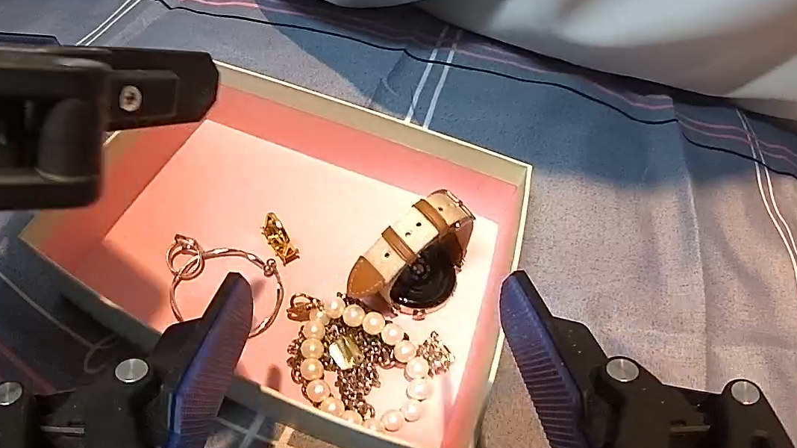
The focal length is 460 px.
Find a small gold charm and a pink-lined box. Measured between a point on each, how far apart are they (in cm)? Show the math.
Small gold charm: pixel (277, 237), depth ≈ 23.1 cm
Pink-lined box: pixel (339, 169), depth ≈ 27.3 cm
Offset in the image plane ≈ 4.5 cm
Depth offset = 27.3 - 23.1 = 4.2 cm
Straight-line distance = sqrt(offset in the image plane^2 + depth offset^2) = sqrt(4.5^2 + 4.2^2) = 6.2 cm
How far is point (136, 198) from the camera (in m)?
0.24
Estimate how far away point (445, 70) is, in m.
0.35
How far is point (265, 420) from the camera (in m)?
0.17
